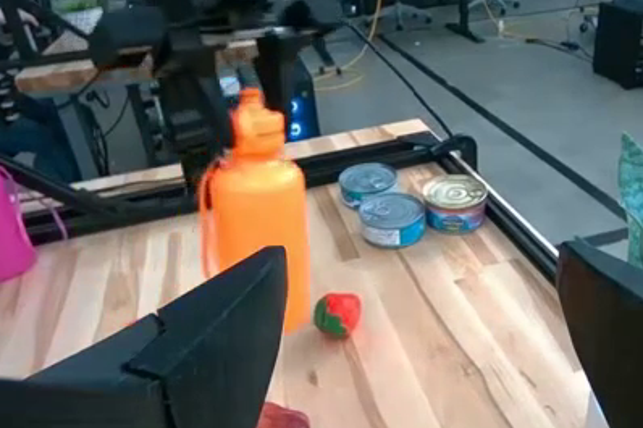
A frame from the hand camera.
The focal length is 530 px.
end effector lateral offset to the orange bottle: Left by 10.9cm
